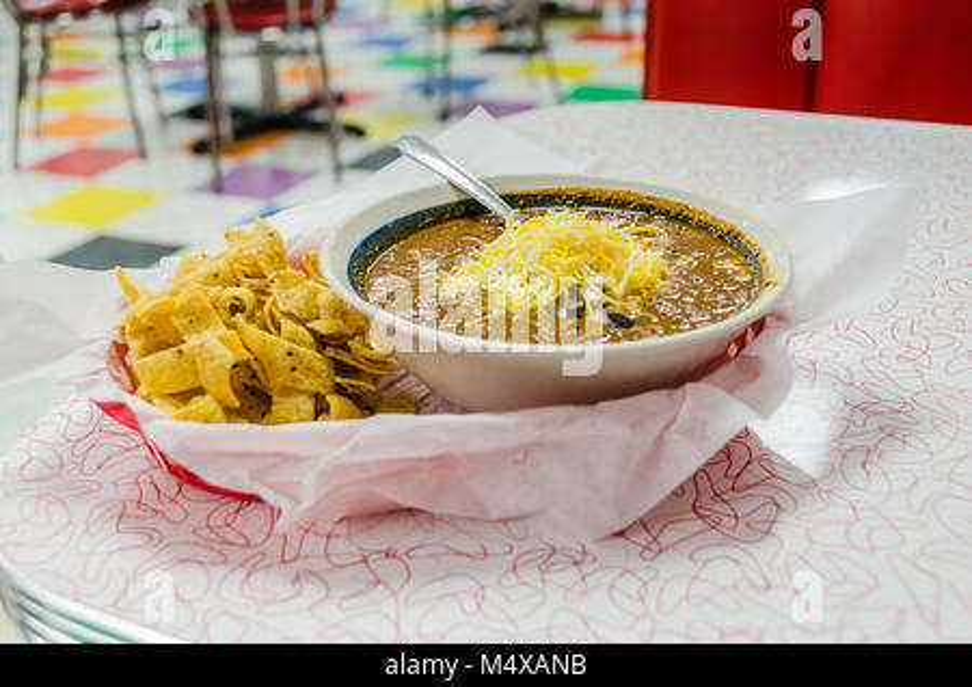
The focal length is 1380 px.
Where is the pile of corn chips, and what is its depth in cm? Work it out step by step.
Location: (253, 340)
Edges: (128, 312), (413, 398)
Apparent size = √((413 − 128)² + (398 − 312)²) = 298 px
Actual size ≈ 10.4 cm
Distance from the camera = focal length × actual size / apparent size = 1380 × 10.4 / 298 = 48.2 cm
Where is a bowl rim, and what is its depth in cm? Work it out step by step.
Location: (564, 351)
Edges: (322, 273), (789, 264)
Apparent size = √((789 − 322)² + (273 − 264)²) = 467 px
Actual size ≈ 15.6 cm
Distance from the camera = focal length × actual size / apparent size = 1380 × 15.6 / 467 = 46.1 cm
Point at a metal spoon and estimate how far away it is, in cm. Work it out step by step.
Location: (452, 173)
Edges: (398, 139), (513, 210)
Apparent size = √((513 − 398)² + (210 − 139)²) = 135 px
Actual size ≈ 5.5 cm
Distance from the camera = focal length × actual size / apparent size = 1380 × 5.5 / 135 = 56.2 cm
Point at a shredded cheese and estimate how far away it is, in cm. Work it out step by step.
Location: (564, 262)
Edges: (443, 279), (664, 260)
Apparent size = √((664 − 443)² + (279 − 260)²) = 222 px
Actual size ≈ 7.9 cm
Distance from the camera = focal length × actual size / apparent size = 1380 × 7.9 / 222 = 49.1 cm
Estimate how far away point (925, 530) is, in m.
0.432
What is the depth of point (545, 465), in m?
0.445
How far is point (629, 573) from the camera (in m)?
0.420
